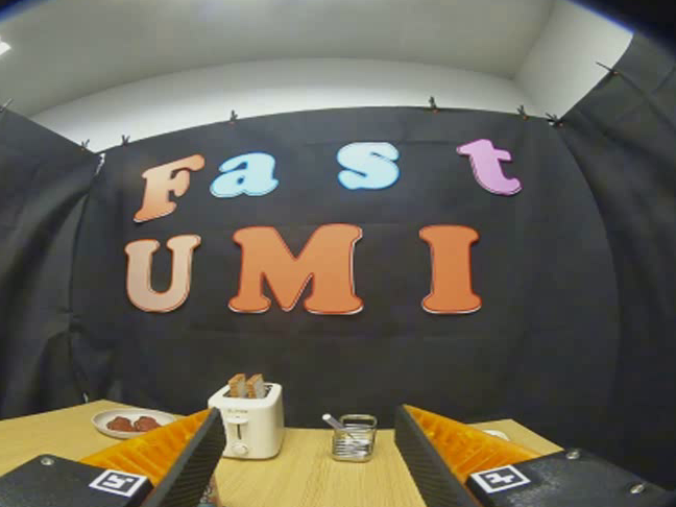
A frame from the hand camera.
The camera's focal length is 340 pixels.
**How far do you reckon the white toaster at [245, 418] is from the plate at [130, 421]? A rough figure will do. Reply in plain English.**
The estimated distance from the plate at [130, 421] to the white toaster at [245, 418] is 0.42 metres.

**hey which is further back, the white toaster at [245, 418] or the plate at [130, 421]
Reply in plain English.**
Looking at the white toaster at [245, 418] and the plate at [130, 421], the one further back is the plate.

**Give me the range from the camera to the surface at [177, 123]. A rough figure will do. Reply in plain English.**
The surface at [177, 123] lies at roughly 1.55 metres from the camera.

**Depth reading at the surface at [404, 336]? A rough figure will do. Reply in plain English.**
Along the camera's viewing axis, the surface at [404, 336] is 0.86 metres out.

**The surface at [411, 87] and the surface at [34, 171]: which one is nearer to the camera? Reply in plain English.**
Comparing how far the surface at [411, 87] and the surface at [34, 171] are from the camera, the nearer is the surface at [34, 171].

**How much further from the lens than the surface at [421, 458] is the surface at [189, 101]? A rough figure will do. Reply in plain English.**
Measured from the camera, the surface at [189, 101] sits behind the surface at [421, 458] by 1.50 metres.

